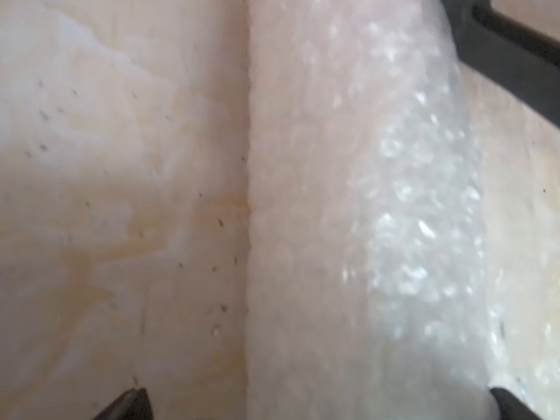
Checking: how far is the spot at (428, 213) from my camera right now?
0.086 metres from the camera.
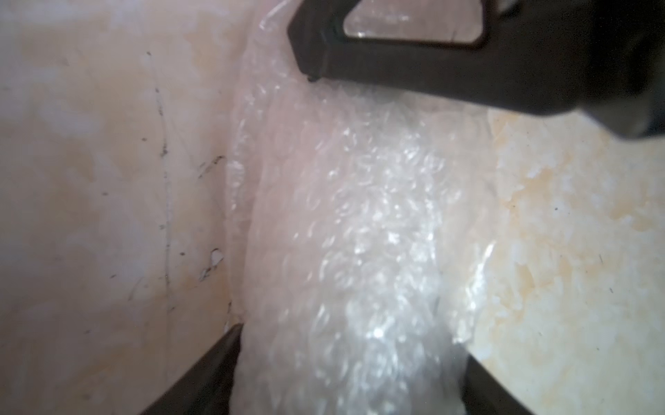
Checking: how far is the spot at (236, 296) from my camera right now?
0.116 metres from the camera.
